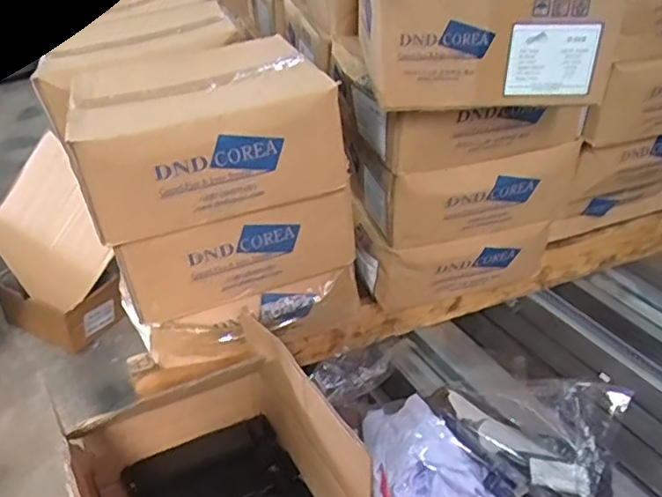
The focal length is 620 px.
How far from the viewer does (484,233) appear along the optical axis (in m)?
0.943

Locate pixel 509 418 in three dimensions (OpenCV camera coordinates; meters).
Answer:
(0.243, 0.231, 0.842)

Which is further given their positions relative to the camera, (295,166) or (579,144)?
(579,144)

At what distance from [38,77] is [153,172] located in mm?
347

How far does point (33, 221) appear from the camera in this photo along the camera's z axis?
117.1cm

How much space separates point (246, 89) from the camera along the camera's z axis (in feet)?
2.368

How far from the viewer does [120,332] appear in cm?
120.1

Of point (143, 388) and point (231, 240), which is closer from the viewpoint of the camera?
point (231, 240)

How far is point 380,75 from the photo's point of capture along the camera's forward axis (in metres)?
0.720

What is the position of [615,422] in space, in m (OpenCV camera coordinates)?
(0.429, 0.262, 0.932)

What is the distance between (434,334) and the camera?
1.065 meters

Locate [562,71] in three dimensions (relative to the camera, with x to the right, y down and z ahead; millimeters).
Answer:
(265, -202, 706)

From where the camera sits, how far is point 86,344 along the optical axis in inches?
44.96

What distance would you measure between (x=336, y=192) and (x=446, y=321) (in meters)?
0.415

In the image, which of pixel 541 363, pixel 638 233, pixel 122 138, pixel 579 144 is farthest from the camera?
pixel 638 233

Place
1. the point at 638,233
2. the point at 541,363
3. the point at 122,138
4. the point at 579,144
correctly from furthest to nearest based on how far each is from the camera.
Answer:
the point at 638,233
the point at 541,363
the point at 579,144
the point at 122,138

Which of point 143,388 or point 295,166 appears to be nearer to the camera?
point 295,166

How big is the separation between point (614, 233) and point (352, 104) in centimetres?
63.5

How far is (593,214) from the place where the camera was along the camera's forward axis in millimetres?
1151

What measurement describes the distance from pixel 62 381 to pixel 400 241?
65.0cm

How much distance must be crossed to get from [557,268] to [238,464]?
687 mm

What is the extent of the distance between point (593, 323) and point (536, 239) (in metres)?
0.207

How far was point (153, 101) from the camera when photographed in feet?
2.428
